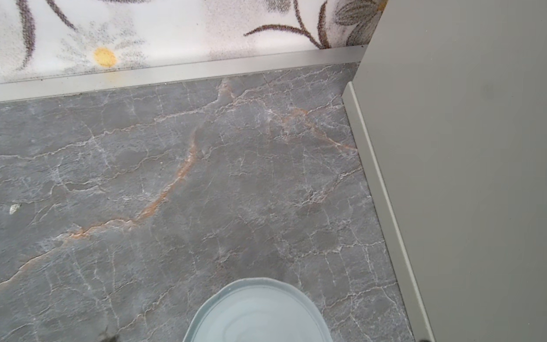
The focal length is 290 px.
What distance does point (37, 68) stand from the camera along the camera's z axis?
0.910 ft

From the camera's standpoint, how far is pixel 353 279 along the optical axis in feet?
0.699

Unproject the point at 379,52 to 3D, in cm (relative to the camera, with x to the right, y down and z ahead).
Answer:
(7.7, -8.0, 22.0)

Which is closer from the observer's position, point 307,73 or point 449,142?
point 449,142

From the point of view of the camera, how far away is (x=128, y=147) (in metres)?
0.240

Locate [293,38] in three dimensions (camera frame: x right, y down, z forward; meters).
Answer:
(0.021, -0.133, 0.323)

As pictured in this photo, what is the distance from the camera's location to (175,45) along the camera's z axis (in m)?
0.296

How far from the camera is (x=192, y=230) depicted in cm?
21.6

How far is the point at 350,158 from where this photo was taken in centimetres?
25.7

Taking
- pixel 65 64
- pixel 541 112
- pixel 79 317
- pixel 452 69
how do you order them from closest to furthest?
pixel 541 112 < pixel 452 69 < pixel 79 317 < pixel 65 64

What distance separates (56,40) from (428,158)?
316 mm

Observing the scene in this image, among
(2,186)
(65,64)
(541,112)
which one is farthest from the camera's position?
(65,64)

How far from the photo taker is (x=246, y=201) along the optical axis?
230mm

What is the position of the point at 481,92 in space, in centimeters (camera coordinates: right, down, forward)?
(9.5, -3.3, 13.9)

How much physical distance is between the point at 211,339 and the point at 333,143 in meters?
0.179

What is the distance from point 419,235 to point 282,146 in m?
0.122

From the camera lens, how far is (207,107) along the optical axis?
0.867 feet

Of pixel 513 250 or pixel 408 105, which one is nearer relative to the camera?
pixel 513 250

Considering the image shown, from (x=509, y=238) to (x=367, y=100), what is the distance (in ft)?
0.457

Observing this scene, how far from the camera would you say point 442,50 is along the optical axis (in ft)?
0.523

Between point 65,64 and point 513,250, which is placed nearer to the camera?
point 513,250

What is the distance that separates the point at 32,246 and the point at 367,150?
0.260 m

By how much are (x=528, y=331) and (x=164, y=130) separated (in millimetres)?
256
